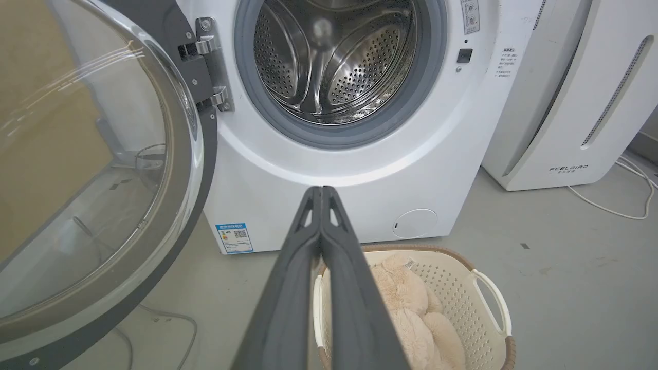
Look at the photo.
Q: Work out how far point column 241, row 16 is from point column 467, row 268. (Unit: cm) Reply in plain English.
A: Around 57.8 centimetres, point to point.
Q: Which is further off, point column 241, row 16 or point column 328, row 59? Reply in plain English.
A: I think point column 328, row 59.
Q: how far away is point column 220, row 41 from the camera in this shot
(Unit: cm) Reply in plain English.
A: About 38.4 centimetres.
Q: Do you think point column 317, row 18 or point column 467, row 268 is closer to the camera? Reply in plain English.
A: I'd say point column 467, row 268.
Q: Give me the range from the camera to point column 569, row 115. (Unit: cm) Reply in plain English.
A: Maybe 66.6 centimetres.
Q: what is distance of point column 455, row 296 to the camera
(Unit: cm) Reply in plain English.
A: I'd estimate 49.9 centimetres.
